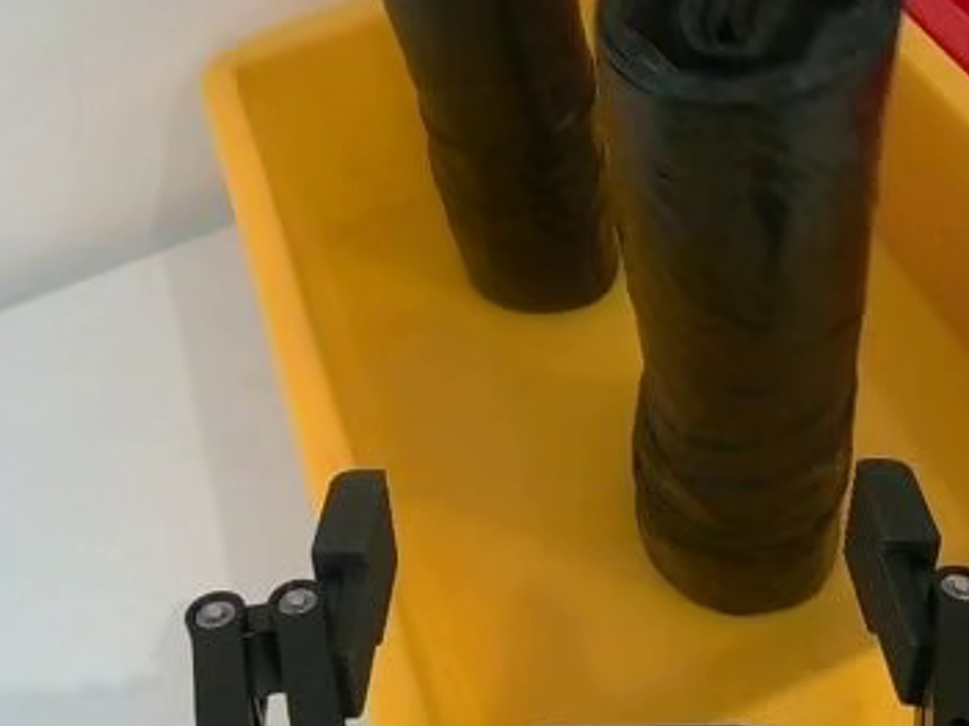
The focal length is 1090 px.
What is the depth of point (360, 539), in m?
0.159
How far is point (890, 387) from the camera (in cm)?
29.5
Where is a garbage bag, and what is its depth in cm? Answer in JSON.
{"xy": [746, 15], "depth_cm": 14.4}
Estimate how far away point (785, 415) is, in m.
0.191
